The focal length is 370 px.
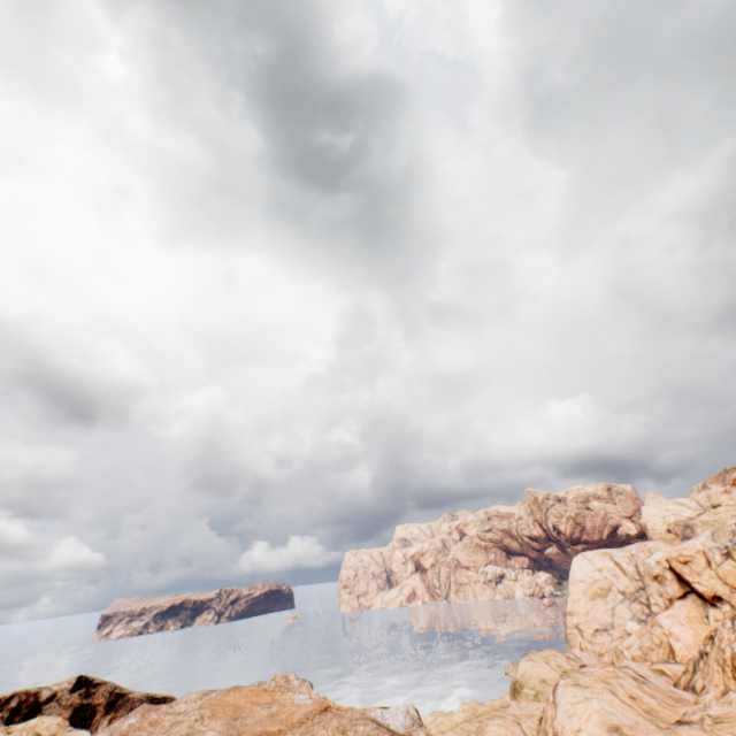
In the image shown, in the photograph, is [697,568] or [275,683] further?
[697,568]

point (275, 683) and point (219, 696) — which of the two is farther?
point (275, 683)

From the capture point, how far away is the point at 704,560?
62.1m

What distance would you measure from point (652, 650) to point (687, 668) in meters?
35.6

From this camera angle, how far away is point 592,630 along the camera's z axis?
77.6 metres

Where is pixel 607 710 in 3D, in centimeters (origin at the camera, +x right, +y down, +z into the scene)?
(1628, 2323, 2498)

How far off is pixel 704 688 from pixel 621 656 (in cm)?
4571

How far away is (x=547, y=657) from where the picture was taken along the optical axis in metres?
48.2

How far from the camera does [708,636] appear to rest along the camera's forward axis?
32.5m

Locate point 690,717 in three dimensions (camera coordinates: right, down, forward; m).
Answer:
(18.48, 19.99, 21.08)

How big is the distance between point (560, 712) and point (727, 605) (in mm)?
54244

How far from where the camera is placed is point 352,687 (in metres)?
75.1

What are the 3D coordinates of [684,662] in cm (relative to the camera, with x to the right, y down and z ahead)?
(4404, 4100, 5116)

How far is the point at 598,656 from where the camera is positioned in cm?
7131

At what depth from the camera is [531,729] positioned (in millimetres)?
34469

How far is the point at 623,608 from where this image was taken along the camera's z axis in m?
75.9

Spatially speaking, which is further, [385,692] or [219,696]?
[385,692]

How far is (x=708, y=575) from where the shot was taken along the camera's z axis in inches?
2379

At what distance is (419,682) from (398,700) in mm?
10133

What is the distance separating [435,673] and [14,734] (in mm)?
69397

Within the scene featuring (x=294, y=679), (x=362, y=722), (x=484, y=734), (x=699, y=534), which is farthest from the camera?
(x=699, y=534)

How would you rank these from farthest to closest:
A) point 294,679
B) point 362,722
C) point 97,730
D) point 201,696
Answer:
point 97,730, point 294,679, point 201,696, point 362,722

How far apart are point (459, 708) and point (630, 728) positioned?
125 ft
